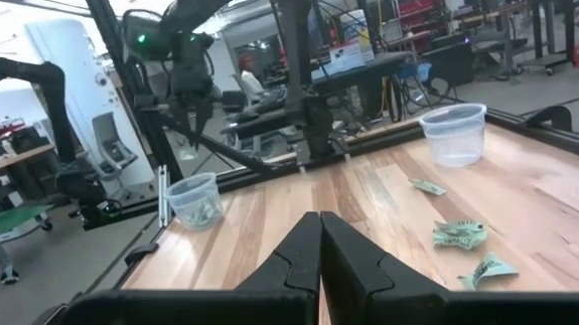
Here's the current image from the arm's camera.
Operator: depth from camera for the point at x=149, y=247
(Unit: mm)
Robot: 612
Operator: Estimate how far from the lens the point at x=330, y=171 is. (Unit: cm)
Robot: 71.6
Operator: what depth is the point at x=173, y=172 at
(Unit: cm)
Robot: 78.6
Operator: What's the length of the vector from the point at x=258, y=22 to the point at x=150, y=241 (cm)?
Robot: 388.0
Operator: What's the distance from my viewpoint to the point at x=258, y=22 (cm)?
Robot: 403.4
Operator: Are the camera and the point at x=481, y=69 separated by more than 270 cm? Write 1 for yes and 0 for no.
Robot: 1
